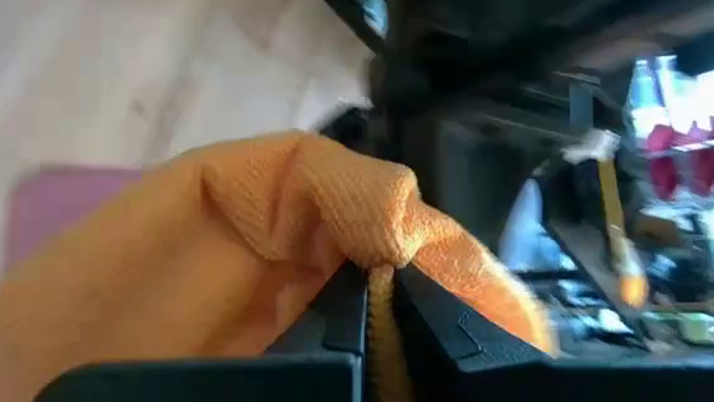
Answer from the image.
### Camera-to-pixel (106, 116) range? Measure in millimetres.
245 millimeters.

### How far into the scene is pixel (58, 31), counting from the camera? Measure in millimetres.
231 millimeters.

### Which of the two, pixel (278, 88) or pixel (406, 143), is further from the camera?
Pixel (278, 88).

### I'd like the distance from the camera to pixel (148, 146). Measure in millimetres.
262 millimeters.

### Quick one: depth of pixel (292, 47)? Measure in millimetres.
376 millimeters.

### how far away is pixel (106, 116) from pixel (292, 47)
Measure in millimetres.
183 millimeters.

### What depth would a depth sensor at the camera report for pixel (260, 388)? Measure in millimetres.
34 millimeters.

